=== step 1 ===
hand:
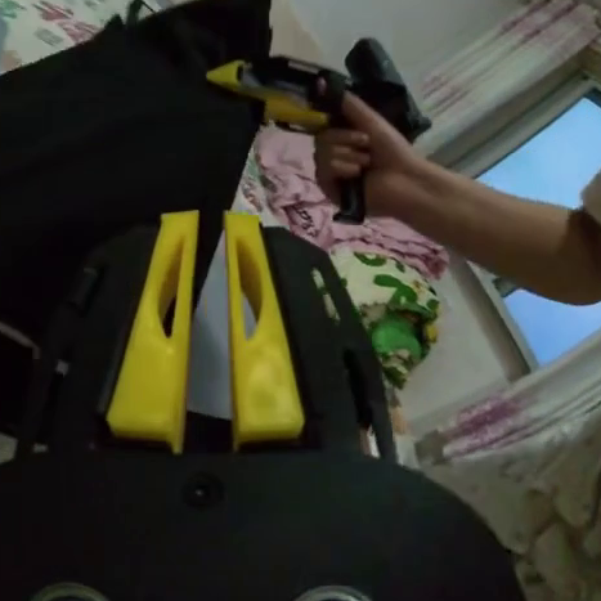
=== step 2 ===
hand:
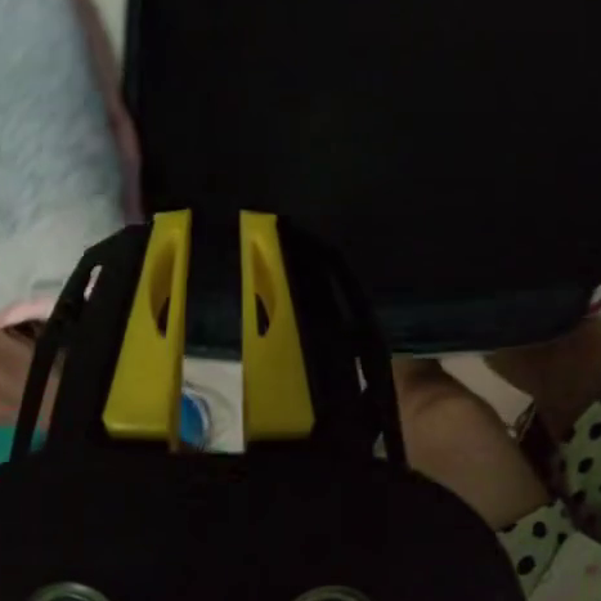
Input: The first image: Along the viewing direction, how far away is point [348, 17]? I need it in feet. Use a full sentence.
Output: From where the picture was taken, point [348, 17] is about 6.2 feet away.
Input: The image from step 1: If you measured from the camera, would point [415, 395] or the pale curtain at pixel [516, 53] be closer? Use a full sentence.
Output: Of point [415, 395] and the pale curtain at pixel [516, 53], the lower depth value goes to point [415, 395].
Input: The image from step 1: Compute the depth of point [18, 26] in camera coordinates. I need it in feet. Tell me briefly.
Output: The depth at point [18, 26] is 1.1 feet.
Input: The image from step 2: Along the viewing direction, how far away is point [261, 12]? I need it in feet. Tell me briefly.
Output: The z-distance from the camera to point [261, 12] is 0.7 feet.
